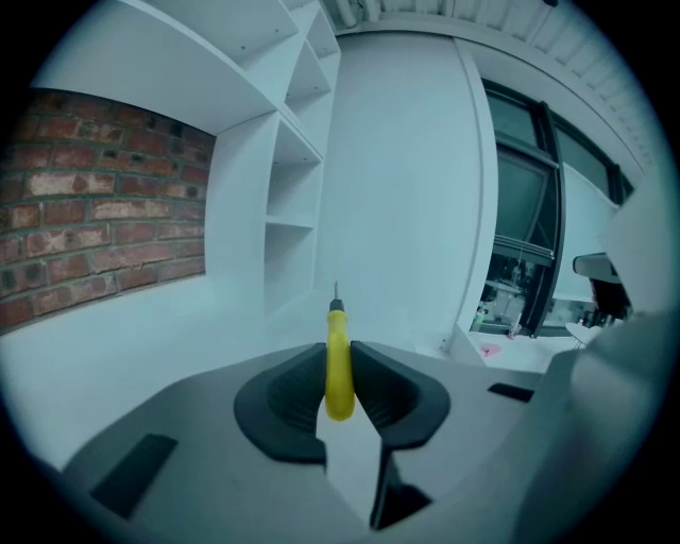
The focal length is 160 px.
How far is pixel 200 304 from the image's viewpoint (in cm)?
37.4

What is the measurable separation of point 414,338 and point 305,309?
0.391m

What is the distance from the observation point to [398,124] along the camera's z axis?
65.0cm

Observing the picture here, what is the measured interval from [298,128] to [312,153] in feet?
0.375

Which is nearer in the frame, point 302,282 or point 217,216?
point 217,216

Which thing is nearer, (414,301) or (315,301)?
(315,301)

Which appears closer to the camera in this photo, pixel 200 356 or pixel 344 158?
pixel 200 356

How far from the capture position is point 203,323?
30.9cm

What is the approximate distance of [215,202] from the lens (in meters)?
0.338

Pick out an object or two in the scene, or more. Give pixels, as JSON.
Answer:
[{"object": "handle", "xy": [338, 369]}]

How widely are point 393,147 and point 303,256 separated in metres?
0.726

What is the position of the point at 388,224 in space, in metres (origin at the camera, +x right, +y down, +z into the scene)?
(0.263, -0.217, 0.775)

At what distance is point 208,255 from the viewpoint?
0.375 metres

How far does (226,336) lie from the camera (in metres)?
0.291

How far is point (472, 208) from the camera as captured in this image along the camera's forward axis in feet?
2.085

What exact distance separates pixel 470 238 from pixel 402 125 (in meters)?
0.690

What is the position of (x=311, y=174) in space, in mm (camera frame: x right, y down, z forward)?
(-88, -332, 522)

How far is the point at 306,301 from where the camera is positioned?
0.520 m
